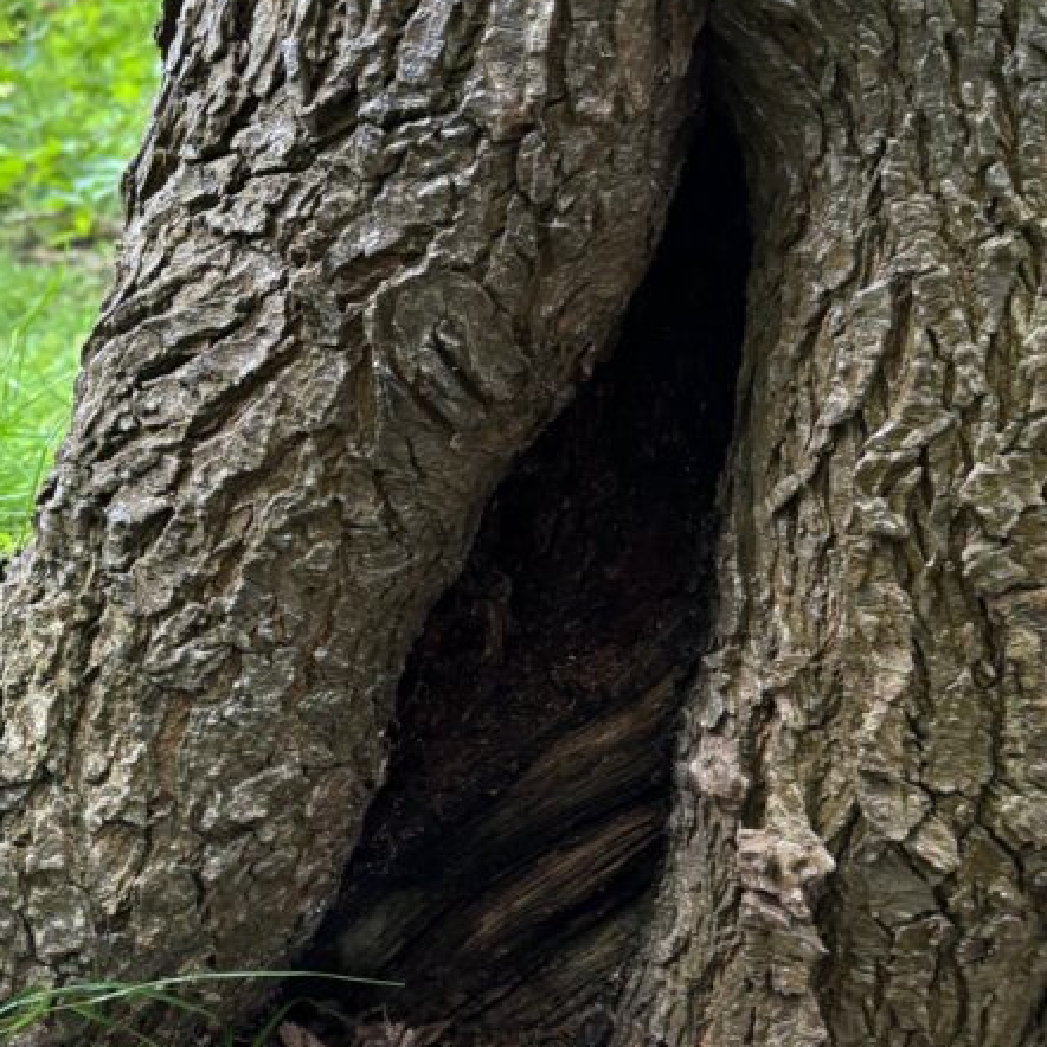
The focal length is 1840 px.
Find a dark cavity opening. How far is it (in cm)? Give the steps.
Pixel: (560, 664)
Endpoints: (444, 1012), (735, 148)
Size in the image = sqrt((735 - 444)**2 + (1012 - 148)**2) = 912 px
True size ~ 38.6 cm
Distance from the camera = focal length * true size / size in the image = 1840 * 38.6 / 912 = 77.9 cm
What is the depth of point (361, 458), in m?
0.646
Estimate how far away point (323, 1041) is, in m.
0.780
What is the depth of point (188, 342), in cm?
64.4
